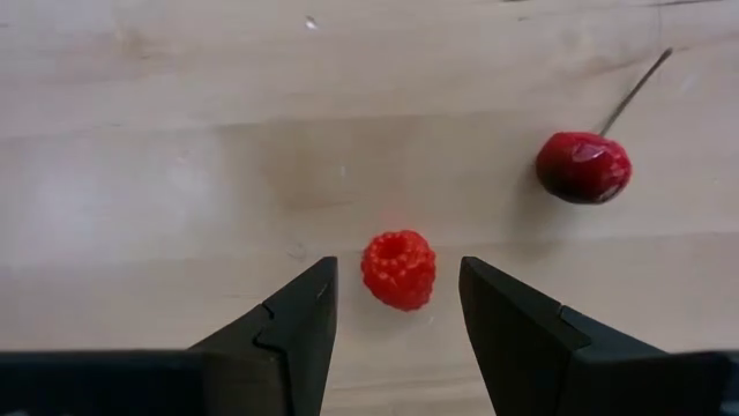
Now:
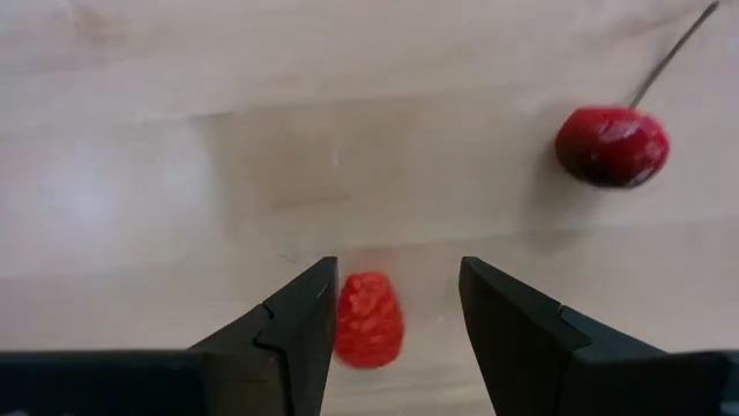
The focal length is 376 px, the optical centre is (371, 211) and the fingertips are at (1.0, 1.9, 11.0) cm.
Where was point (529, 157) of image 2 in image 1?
[512, 175]
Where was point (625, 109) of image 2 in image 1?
[595, 134]
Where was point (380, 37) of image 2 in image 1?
[385, 66]
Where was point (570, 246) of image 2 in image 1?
[551, 255]
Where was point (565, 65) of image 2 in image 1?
[544, 96]
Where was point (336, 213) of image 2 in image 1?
[340, 217]
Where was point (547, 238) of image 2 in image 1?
[530, 247]
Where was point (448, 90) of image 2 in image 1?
[442, 114]
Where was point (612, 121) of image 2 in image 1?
[583, 144]
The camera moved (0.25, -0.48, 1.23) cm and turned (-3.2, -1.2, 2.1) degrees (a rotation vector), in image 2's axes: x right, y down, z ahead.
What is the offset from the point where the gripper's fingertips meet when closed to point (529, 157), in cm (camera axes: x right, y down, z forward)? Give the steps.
Same point in image 1: (512, 175)
Lens distortion: small
Without the rotation = (512, 175) rotated by (3.2, 1.2, -2.1) degrees = (520, 148)
Parallax in x = 520 - 529 = -9 px, too small to triangulate
Depth ~ 10.4 cm
Right of the camera = (x - centre x) * depth / focal length = (529 - 371) * 10.4 / 376 = 4.4 cm
Down from the camera = (y - centre y) * depth / focal length = (157 - 211) * 10.4 / 376 = -1.5 cm
Offset = (right, down, depth) - fingertips = (4.4, -1.5, 10.4) - (1.0, 1.9, 11.0) = (3.4, -3.4, -0.6) cm
Between the fingers? no
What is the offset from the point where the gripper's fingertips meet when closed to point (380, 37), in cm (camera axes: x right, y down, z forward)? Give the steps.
Same point in image 1: (385, 66)
Lens distortion: small
Without the rotation = (385, 66) rotated by (3.2, 1.2, -2.1) degrees = (387, 41)
Parallax in x = 387 - 380 = 7 px, too small to triangulate
Depth ~ 9.4 cm
Right of the camera = (x - centre x) * depth / focal length = (380 - 371) * 9.4 / 376 = 0.2 cm
Down from the camera = (y - centre y) * depth / focal length = (37 - 211) * 9.4 / 376 = -4.4 cm
Offset = (right, down, depth) - fingertips = (0.2, -4.4, 9.4) - (1.0, 1.9, 11.0) = (-0.8, -6.3, -1.6) cm
Between the fingers? no
